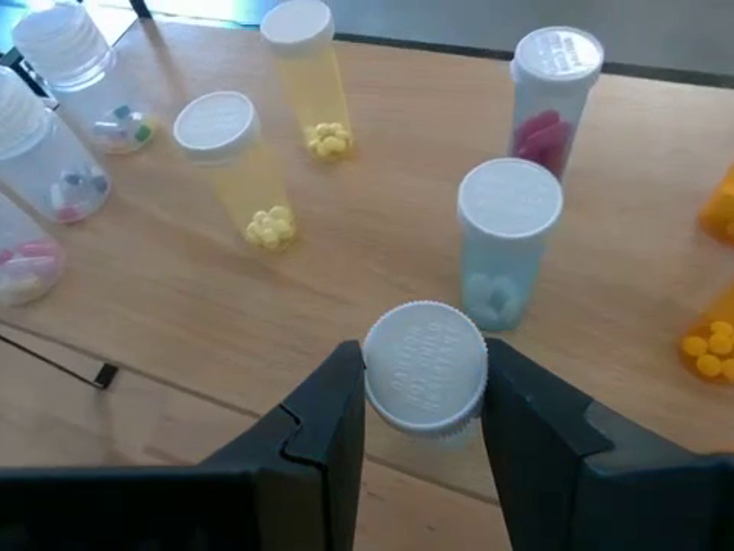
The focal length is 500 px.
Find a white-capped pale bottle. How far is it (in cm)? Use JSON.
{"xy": [424, 375], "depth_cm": 9.9}
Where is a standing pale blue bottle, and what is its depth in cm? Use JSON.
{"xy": [505, 242], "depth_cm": 12.4}
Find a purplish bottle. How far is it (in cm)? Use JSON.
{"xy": [549, 101], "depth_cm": 15.8}
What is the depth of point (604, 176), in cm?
20.4
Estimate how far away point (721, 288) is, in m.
0.17
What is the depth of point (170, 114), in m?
0.26
